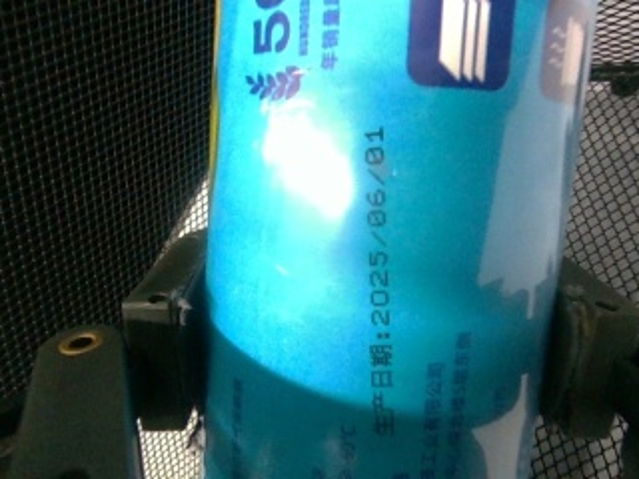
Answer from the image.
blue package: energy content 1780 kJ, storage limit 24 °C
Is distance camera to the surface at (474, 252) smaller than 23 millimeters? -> Nope.
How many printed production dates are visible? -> Just one.
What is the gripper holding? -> It is holding a shiny blue package with Chinese text on it.
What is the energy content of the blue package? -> The blue package's energy content is 1780 kJ.
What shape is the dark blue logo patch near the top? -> A square with rounded corners.
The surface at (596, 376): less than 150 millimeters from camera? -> Yep.
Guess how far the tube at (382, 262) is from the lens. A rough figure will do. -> 55 millimeters.
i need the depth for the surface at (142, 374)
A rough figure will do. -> 68 millimeters.
